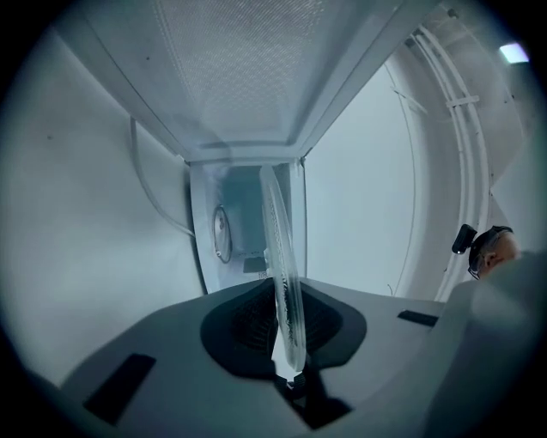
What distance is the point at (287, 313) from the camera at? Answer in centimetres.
9.3 centimetres
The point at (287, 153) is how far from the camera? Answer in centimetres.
23.0 centimetres
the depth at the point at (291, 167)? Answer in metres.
0.257 metres
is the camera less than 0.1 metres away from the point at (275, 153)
no
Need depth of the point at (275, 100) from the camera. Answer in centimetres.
11.1 centimetres
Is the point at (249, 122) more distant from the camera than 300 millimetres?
no
